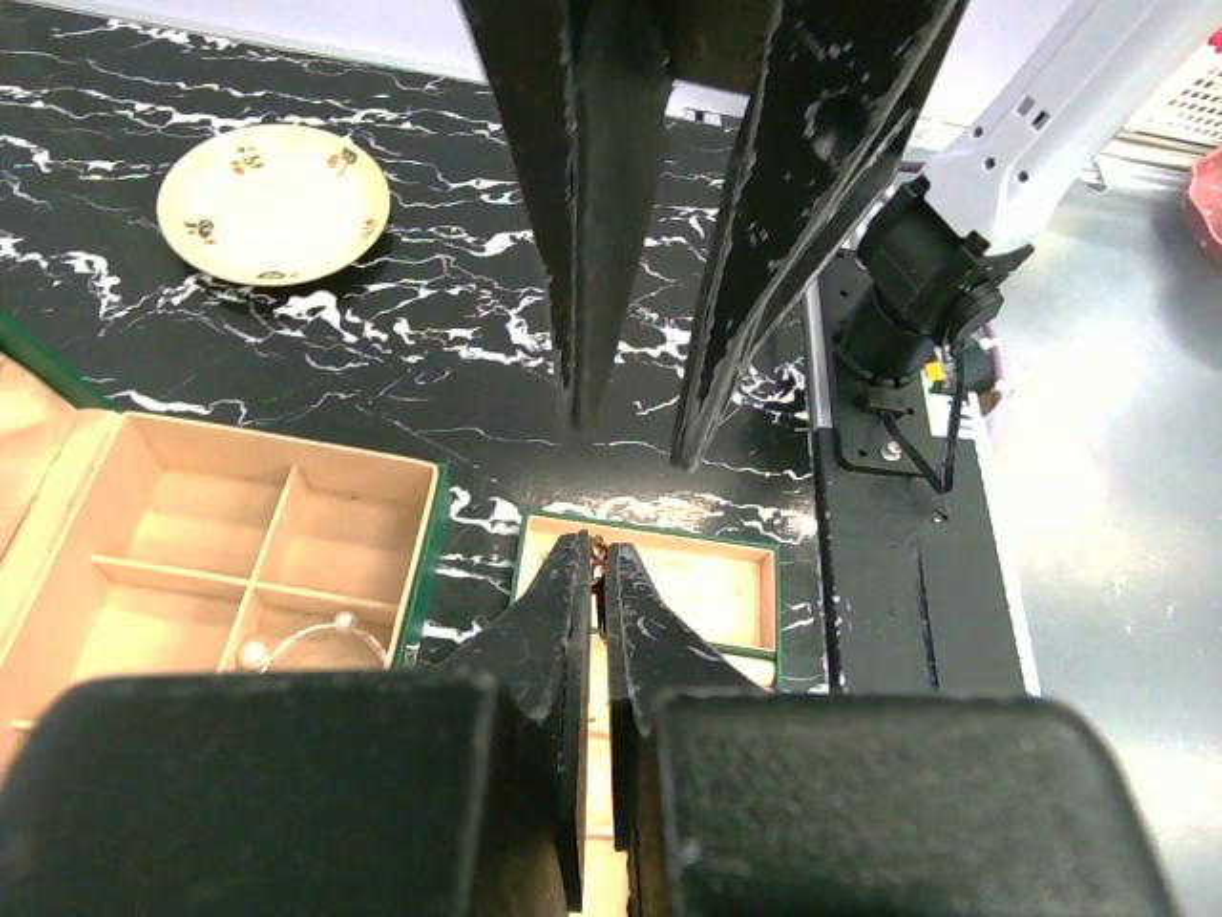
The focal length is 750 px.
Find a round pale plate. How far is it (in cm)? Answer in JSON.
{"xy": [273, 205], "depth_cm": 53.2}
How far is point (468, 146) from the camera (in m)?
0.594
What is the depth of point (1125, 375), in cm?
59.0
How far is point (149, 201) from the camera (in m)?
0.520
